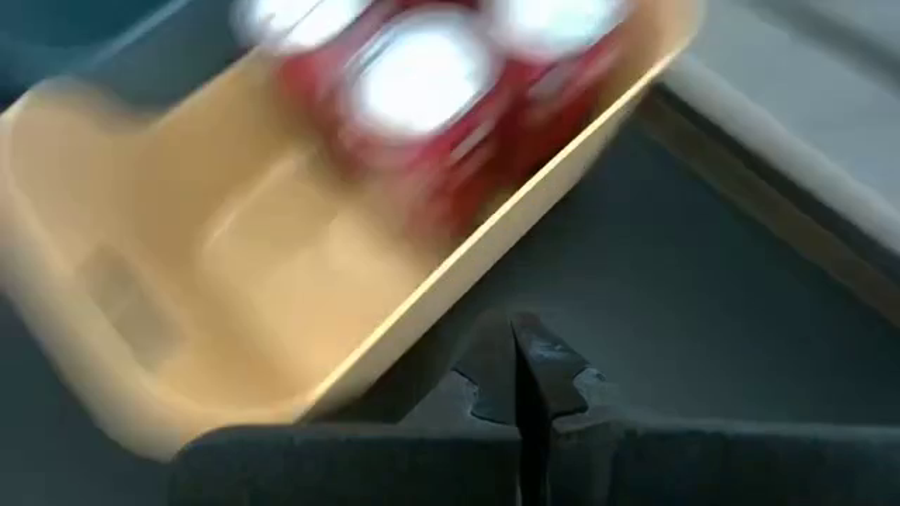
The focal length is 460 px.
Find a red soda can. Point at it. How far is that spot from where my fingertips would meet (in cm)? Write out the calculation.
Where the fingertips would meet: at (501, 333), depth ≈ 10.9 cm
Red soda can: at (426, 89), depth ≈ 17.8 cm
Forward = object depth − fingertip depth = 17.8 − 10.9 = 6.9 cm
Right of the fingertips ≈ -2.2 cm
Down from the fingertips ≈ -8.3 cm
Total distance = √(forward² + right² + down²) = √(6.9² + (-2.2)² + (-8.3)²) = 11.0 cm
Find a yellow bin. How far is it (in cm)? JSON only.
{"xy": [222, 295], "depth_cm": 26.4}
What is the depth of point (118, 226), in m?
0.22
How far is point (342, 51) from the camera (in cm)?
18.8
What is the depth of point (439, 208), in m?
0.21
